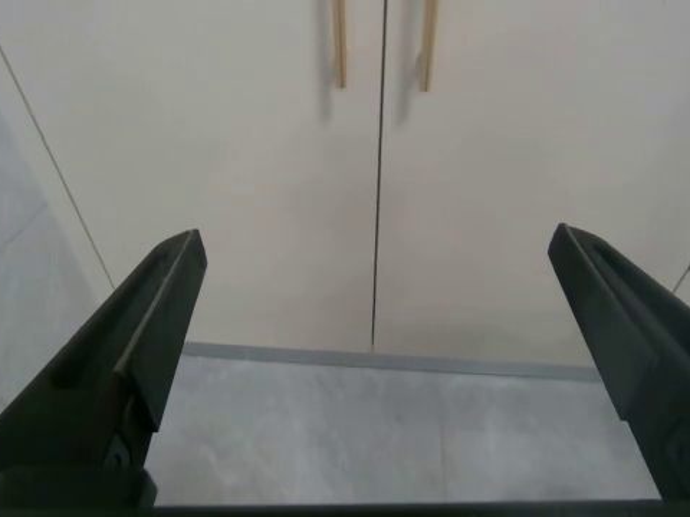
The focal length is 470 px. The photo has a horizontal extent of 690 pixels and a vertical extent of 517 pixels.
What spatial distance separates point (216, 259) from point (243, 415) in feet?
0.959

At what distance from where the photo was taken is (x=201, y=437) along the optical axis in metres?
0.726

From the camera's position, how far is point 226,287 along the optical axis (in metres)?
0.638

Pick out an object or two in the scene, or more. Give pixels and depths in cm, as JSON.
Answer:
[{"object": "double cupboard doors", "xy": [381, 171], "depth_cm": 49.5}]

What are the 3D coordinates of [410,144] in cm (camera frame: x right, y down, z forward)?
(6.6, -11.5, 47.2)

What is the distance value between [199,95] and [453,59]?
0.794 feet

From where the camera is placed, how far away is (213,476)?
0.684m

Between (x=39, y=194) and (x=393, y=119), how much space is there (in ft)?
1.405

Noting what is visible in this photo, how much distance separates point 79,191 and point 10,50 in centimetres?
15.9

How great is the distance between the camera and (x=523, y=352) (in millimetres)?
685

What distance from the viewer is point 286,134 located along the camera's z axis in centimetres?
47.5

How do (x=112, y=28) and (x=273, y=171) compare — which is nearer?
(x=112, y=28)

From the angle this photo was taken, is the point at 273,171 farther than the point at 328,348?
No

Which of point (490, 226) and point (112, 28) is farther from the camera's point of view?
point (490, 226)

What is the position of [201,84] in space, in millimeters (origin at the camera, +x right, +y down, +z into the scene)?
(-137, -167, 447)

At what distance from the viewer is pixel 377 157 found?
1.588 ft

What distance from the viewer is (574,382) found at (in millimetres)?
789

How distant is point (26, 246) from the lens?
0.551m
